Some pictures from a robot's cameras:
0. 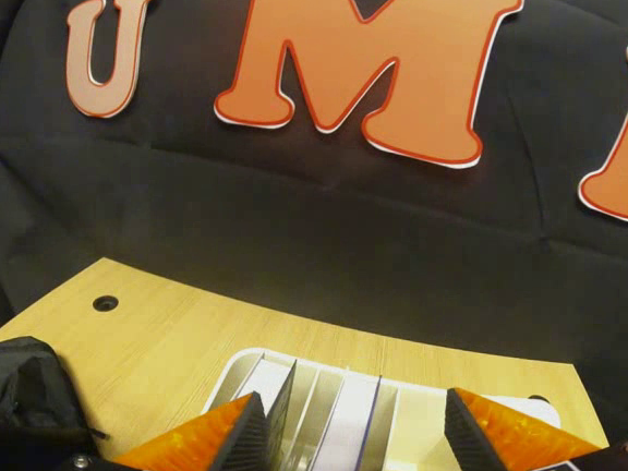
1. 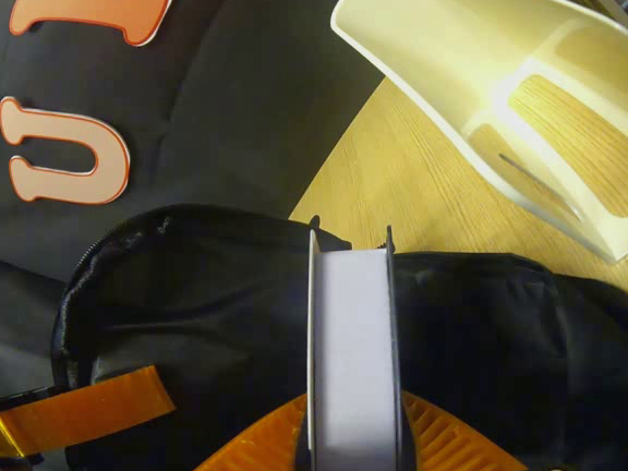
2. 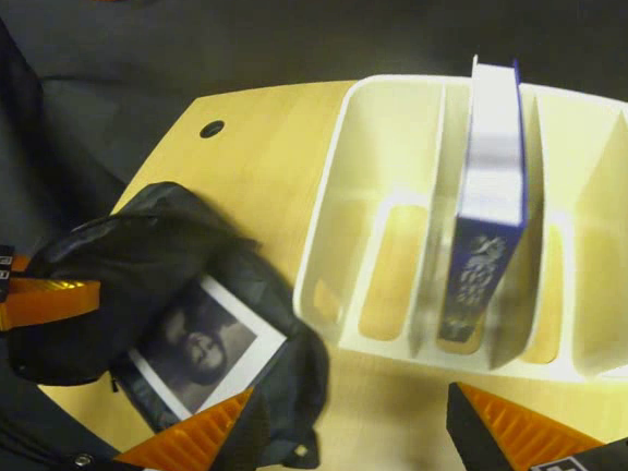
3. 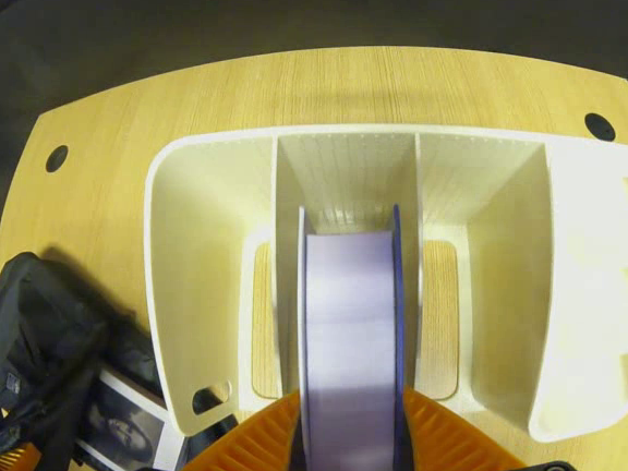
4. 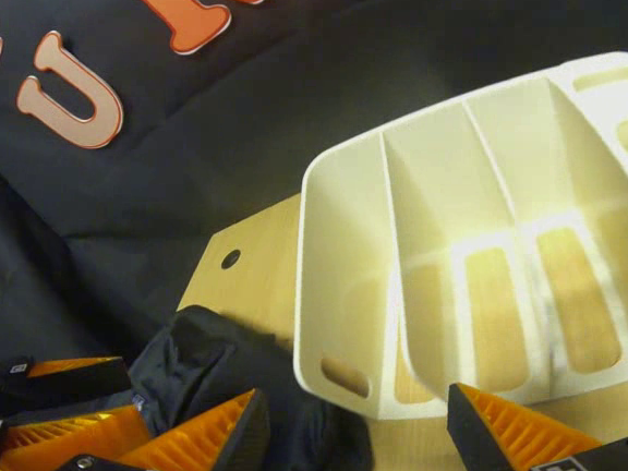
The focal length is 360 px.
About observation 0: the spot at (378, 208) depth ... 47.7 centimeters
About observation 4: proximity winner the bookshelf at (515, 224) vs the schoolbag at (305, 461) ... the schoolbag
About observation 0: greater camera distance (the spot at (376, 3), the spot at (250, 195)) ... the spot at (250, 195)
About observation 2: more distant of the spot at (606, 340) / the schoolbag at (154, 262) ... the schoolbag at (154, 262)
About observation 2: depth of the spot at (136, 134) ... 89.2 centimeters
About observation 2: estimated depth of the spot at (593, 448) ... 5.5 centimeters
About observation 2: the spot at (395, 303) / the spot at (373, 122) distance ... 20.7 centimeters
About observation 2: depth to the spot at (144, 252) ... 29.3 centimeters
